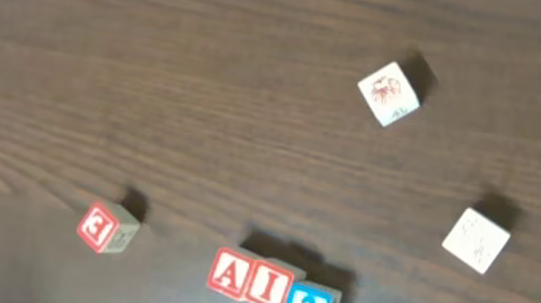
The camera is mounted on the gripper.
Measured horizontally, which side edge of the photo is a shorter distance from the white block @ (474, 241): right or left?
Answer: Right
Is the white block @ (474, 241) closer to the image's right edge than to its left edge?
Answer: Yes
